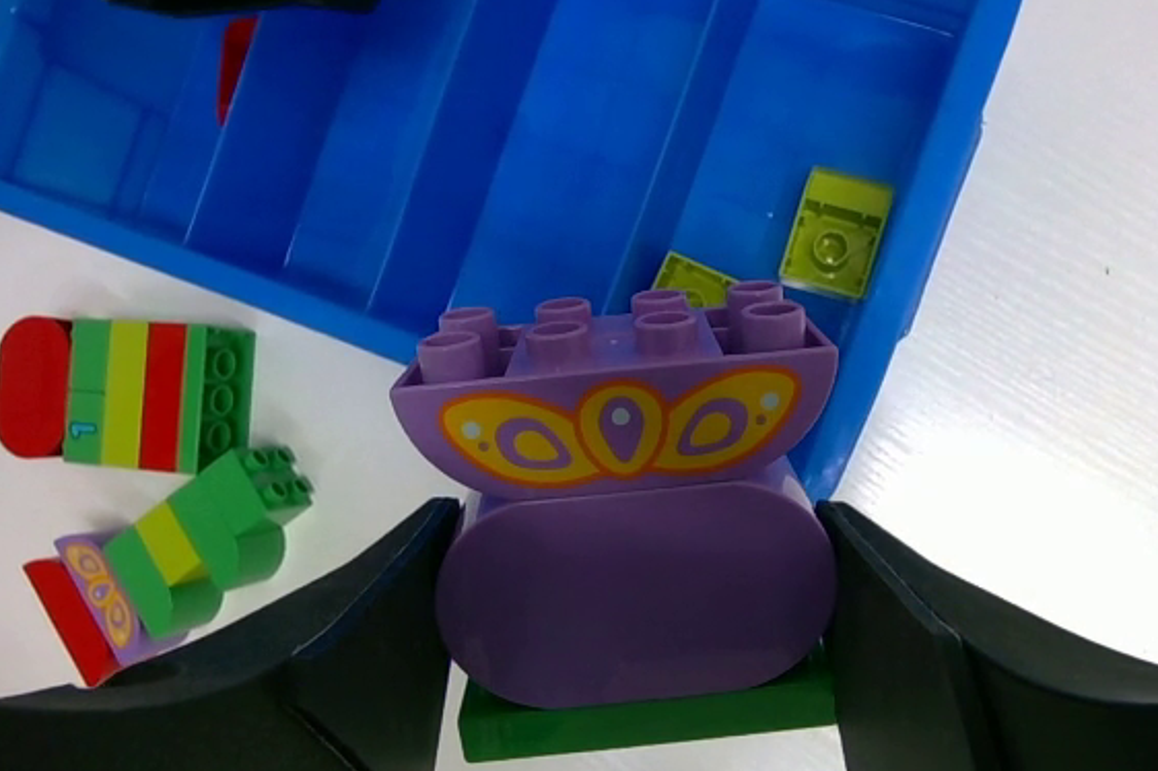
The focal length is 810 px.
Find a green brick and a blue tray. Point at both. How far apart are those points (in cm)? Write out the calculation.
Green brick: at (501, 730), depth ≈ 13.0 cm
Blue tray: at (610, 81), depth ≈ 33.4 cm
Difference in the image plane ≈ 18.5 cm
Depth difference = 33.4 − 13.0 = 20.4 cm
Total distance = √(difference in the image plane² + depth difference²) = √(18.5² + 20.4²) = 27.5 cm
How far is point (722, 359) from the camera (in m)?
0.111
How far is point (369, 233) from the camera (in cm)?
35.2
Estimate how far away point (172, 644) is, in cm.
36.1
